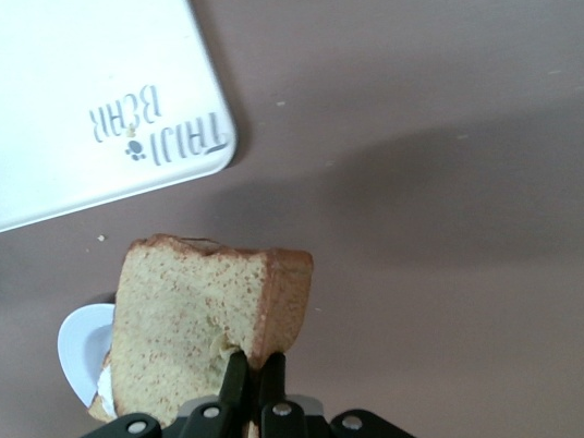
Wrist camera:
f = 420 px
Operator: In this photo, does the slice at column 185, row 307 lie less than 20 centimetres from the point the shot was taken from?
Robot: Yep
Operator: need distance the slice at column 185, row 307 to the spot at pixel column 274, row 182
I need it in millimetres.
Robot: 205
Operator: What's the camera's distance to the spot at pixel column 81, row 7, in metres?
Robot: 0.336
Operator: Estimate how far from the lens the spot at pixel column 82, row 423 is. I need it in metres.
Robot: 0.585
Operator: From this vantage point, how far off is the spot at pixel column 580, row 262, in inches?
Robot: 12.0
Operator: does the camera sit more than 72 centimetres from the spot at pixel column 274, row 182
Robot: Nope
